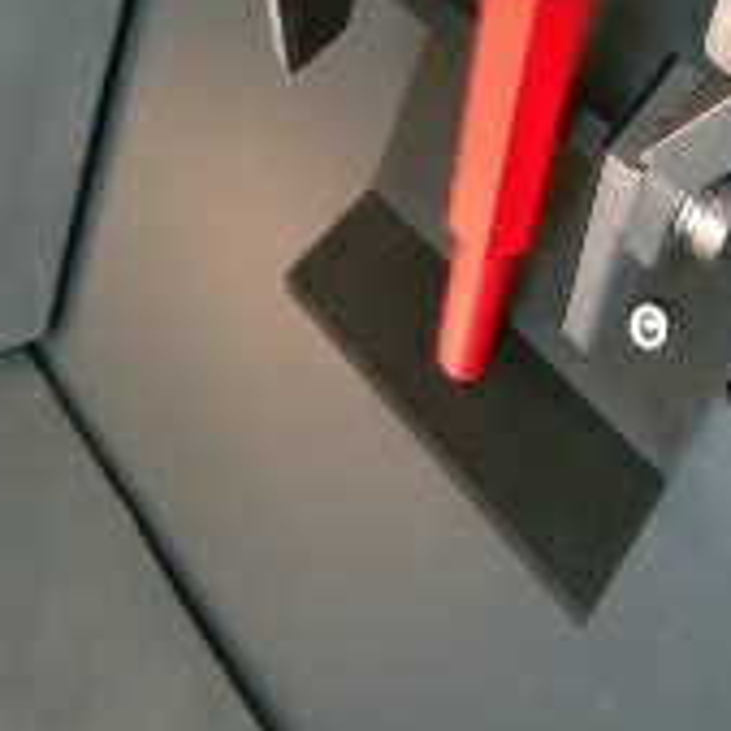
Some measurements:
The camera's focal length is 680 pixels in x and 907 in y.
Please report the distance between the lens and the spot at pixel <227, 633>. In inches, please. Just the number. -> 12.5
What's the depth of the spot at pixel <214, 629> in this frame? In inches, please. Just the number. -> 12.7
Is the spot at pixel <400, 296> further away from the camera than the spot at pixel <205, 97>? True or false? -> false
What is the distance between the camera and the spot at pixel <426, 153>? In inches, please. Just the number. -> 8.7
